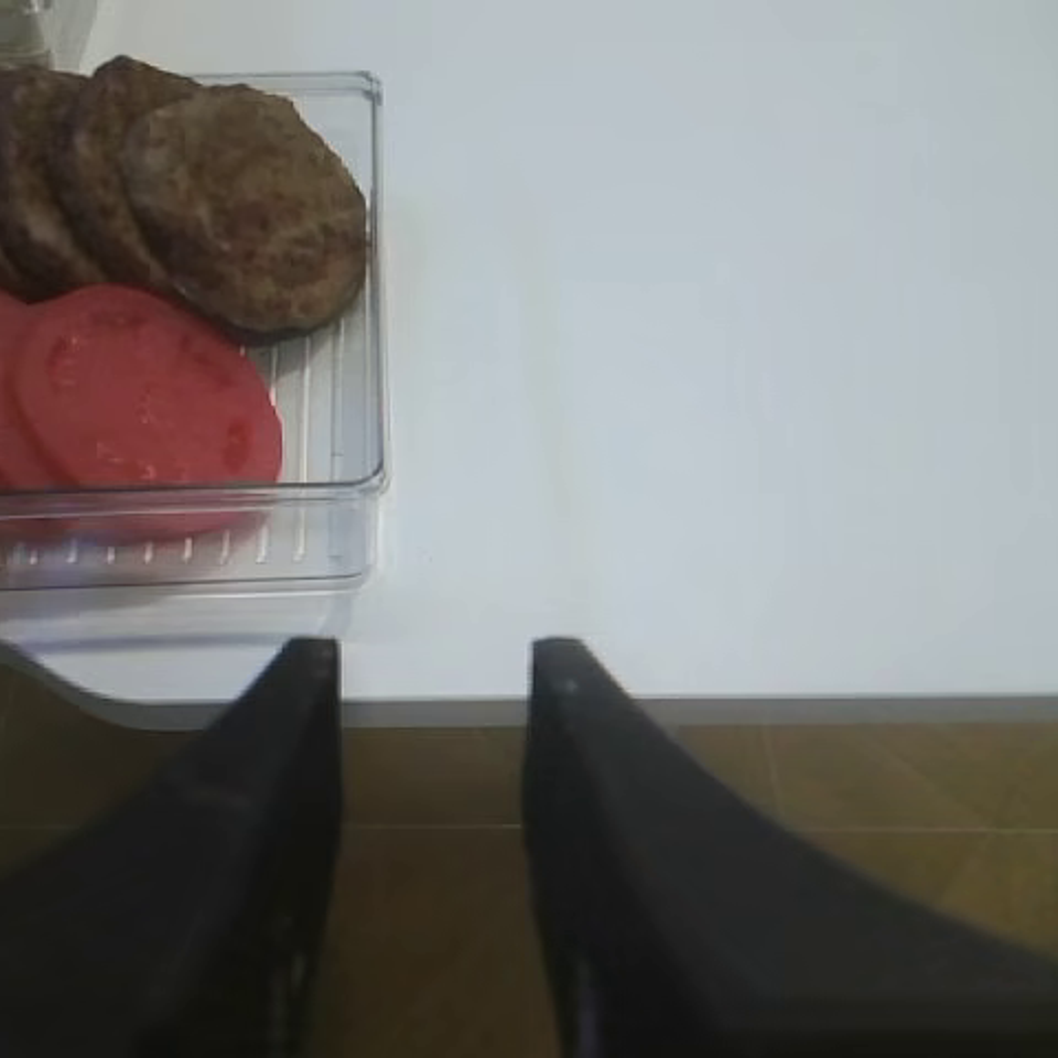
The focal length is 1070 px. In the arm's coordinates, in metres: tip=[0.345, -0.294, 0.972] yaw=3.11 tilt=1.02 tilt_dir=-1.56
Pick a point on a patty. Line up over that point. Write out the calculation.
Patty: pixel (252, 214)
Where the gripper would land: (466, 1009)
Gap right in the picture ~ -0.066 m
Gap up in the picture ~ 0.233 m
Picture right, in the arm's axes = (cos(yaw), sin(yaw)) = (cos(3.11), sin(3.11)) = (-1.000, 0.032)
Picture up, in the arm's axes = (-sin(yaw), cos(yaw)) = (-0.032, -1.000)
Move = gap right * picture right + gap up * picture up = -0.066 * (-1.000, 0.032) + 0.233 * (-0.032, -1.000) = (0.059, -0.235) m
Target = tip + move = (0.345, -0.294) + (0.059, -0.235) = (0.404, -0.529) m
Distance to move = sqrt(0.059**2 + (-0.235)**2) = 0.242 m
Lined up before moving (within 0.02 m)? 0.242 >= 0.02, so no
